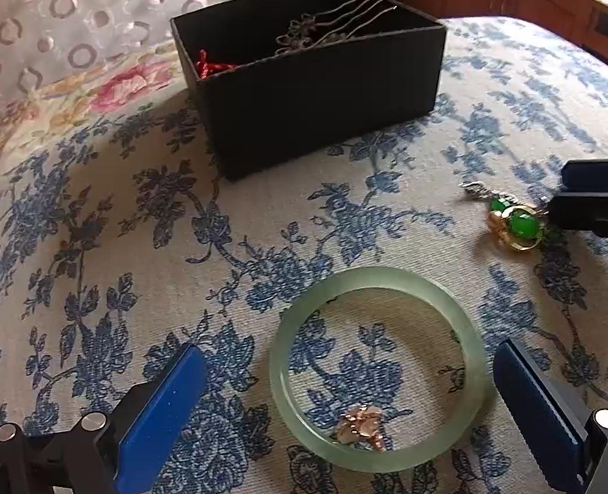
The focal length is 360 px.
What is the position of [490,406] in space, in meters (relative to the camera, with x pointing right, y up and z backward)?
(0.060, -0.053, -0.099)

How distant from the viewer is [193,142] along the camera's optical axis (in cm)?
19.8

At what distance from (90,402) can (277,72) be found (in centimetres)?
15.2

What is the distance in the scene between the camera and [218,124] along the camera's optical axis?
144 mm

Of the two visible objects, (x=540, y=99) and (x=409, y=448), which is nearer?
(x=409, y=448)

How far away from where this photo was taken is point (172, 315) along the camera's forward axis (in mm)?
133

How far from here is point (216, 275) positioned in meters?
0.142

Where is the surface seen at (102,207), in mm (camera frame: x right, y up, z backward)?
(-111, 21, -176)

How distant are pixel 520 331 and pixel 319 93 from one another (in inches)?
5.16

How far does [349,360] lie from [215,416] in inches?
1.94

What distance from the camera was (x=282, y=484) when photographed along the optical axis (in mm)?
94

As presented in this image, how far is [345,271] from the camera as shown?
13.5cm

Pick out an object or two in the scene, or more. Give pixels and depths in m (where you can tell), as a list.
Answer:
- bright green stone (521,227): 0.135 m
- black open box (316,91): 0.152 m
- small rose-gold trinket (364,425): 0.094 m
- blue-flowered bedspread (116,255): 0.154 m
- pale green jade bangle (378,369)

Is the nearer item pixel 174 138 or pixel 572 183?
pixel 572 183

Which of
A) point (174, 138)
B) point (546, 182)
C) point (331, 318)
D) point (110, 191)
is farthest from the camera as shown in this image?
point (174, 138)

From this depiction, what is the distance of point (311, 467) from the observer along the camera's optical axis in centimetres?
9.6

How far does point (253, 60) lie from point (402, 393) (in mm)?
235

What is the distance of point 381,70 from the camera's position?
15.6 cm
